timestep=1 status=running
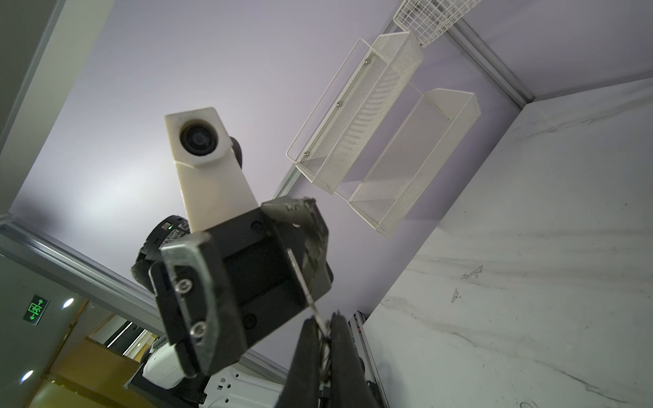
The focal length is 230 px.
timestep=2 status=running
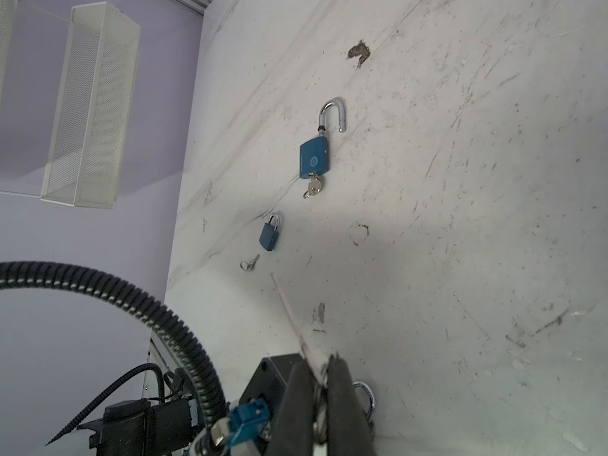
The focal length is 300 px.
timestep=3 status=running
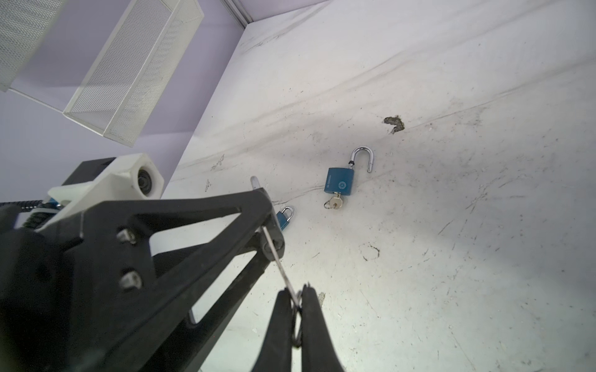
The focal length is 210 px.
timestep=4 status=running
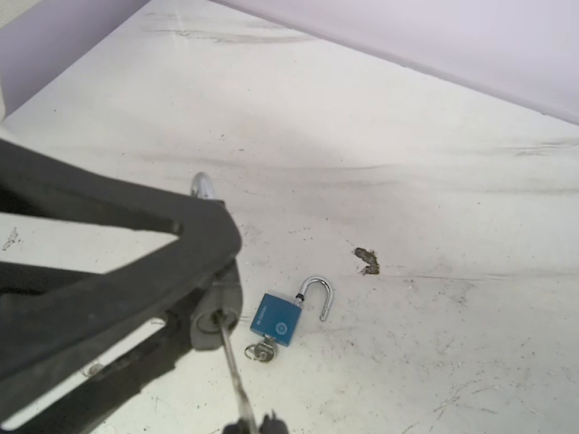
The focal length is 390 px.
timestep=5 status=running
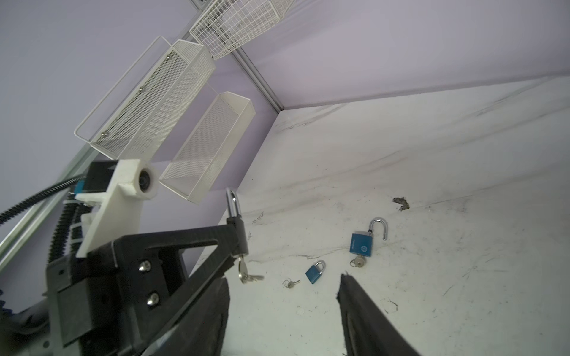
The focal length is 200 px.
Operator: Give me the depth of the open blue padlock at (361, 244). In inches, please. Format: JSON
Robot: {"answer_in": 14.8}
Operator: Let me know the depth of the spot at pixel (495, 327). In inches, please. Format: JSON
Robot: {"answer_in": 9.8}
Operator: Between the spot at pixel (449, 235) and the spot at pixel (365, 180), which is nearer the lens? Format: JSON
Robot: {"answer": "spot at pixel (449, 235)"}
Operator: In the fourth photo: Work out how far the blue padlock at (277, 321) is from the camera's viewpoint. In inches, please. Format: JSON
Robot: {"answer_in": 13.8}
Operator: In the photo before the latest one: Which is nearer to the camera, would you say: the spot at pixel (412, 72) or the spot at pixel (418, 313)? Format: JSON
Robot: {"answer": "spot at pixel (418, 313)"}
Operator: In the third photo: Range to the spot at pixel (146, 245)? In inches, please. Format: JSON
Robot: {"answer_in": 3.9}
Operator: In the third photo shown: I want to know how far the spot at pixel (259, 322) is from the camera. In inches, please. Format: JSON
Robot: {"answer_in": 11.9}
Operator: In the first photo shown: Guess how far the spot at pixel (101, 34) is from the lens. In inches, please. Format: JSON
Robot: {"answer_in": 20.1}
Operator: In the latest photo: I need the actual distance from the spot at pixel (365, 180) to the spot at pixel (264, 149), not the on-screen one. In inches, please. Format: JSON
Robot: {"answer_in": 16.5}
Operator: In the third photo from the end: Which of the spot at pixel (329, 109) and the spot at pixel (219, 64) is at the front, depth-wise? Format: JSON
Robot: {"answer": "spot at pixel (329, 109)"}
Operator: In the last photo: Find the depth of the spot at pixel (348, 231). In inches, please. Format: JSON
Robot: {"answer_in": 16.5}
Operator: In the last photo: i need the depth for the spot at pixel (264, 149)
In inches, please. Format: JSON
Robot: {"answer_in": 30.3}
